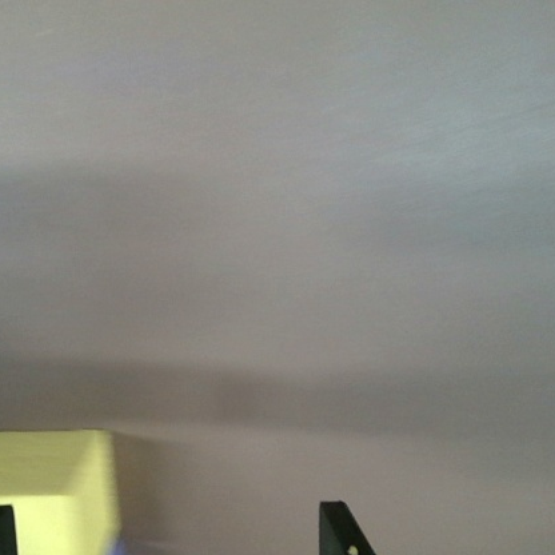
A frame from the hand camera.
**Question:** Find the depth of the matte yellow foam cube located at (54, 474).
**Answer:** 0.227m

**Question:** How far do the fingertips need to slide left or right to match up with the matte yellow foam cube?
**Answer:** 0.054m left

